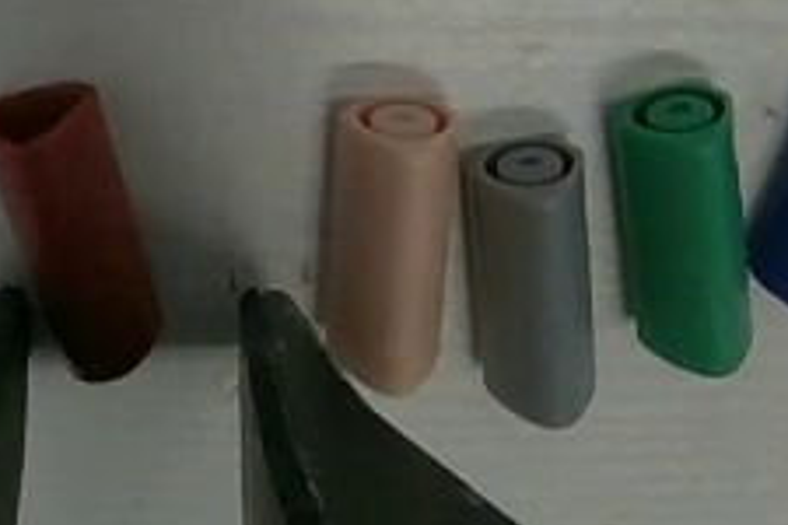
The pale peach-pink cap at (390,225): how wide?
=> 0.013 m.
